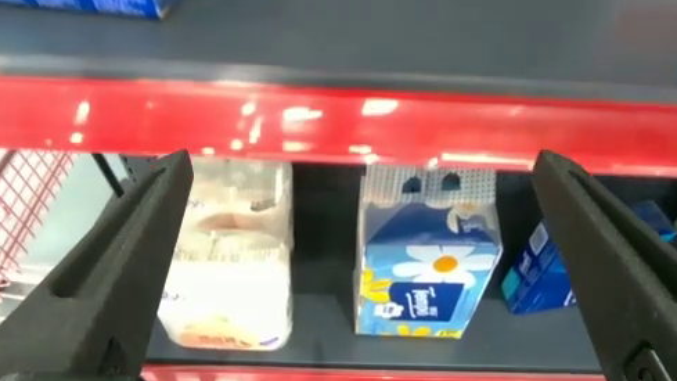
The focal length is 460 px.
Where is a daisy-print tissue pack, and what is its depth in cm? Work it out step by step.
Location: (429, 243)
Edge pixels: (359, 249), (499, 256)
Apparent size = √((499 - 359)² + (256 - 249)²) = 140 px
True size ≈ 13.7 cm
Distance from the camera = focal length × true size / apparent size = 460 × 13.7 / 140 = 45.0 cm
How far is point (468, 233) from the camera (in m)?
0.45
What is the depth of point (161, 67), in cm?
24.8
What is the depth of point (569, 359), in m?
0.57
